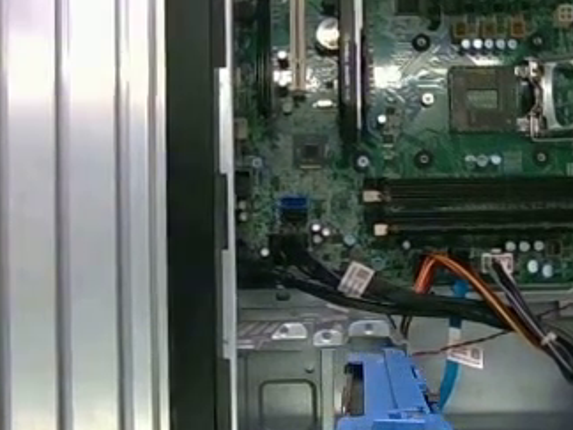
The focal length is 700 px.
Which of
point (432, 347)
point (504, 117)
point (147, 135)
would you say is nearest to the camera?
point (432, 347)

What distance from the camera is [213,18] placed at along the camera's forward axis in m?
0.299

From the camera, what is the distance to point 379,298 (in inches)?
14.68

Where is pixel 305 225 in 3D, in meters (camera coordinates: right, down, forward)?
(0.012, 0.007, 0.442)

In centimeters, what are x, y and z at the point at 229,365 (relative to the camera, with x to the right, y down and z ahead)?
(-2.3, 6.2, 29.0)

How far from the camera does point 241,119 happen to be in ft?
1.480

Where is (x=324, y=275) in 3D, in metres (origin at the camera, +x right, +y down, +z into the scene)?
(0.021, 0.033, 0.379)

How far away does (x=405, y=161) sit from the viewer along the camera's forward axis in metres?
0.443

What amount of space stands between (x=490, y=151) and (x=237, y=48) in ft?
0.570

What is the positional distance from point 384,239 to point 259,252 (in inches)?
3.09

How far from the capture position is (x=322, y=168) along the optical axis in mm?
446

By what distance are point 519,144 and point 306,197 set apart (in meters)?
0.139

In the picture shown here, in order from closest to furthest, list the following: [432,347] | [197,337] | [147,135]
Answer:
[197,337] < [432,347] < [147,135]

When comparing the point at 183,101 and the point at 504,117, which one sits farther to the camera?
the point at 504,117

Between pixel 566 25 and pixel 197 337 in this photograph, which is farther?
pixel 566 25

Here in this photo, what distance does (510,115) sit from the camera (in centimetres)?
43.8

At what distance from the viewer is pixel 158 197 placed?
0.473 m

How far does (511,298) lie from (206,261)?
18.9cm

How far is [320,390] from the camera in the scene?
0.449 meters

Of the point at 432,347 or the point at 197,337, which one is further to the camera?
the point at 432,347

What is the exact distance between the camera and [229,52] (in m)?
0.304

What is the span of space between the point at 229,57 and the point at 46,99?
224 millimetres

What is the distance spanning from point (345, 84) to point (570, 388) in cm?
24.8
